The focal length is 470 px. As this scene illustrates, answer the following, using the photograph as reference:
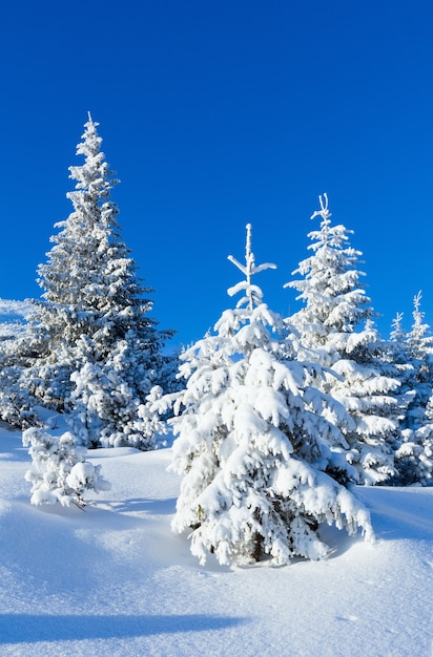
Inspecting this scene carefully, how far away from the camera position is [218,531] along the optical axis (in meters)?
6.12

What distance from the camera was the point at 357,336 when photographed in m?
16.0

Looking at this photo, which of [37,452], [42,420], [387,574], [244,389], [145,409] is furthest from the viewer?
[42,420]

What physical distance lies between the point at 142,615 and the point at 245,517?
1.77m

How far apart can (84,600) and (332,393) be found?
12.9 metres

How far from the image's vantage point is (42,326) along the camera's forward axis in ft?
69.8

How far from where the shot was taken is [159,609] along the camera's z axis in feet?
17.0

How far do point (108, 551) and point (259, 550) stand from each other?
7.10ft

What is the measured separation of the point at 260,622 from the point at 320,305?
13381mm

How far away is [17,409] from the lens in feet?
61.6

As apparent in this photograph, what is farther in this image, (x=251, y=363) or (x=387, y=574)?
(x=251, y=363)

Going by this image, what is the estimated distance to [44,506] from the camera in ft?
25.6

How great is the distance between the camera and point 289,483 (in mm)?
6301

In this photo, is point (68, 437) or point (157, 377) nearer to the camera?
point (68, 437)

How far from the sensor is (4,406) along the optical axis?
1838cm

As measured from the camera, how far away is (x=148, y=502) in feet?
29.0

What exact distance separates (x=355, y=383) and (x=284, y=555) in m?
10.9

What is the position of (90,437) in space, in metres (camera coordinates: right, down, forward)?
(-4.78, 4.14, 17.94)

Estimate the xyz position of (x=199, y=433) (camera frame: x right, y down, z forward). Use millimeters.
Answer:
(-249, 1518, 6773)

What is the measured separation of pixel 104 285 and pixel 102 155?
7.17 meters

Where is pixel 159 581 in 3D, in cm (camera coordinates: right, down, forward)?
(-72, 320, 594)

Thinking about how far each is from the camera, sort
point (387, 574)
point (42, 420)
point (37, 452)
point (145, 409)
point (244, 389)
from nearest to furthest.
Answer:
point (387, 574) < point (244, 389) < point (37, 452) < point (145, 409) < point (42, 420)
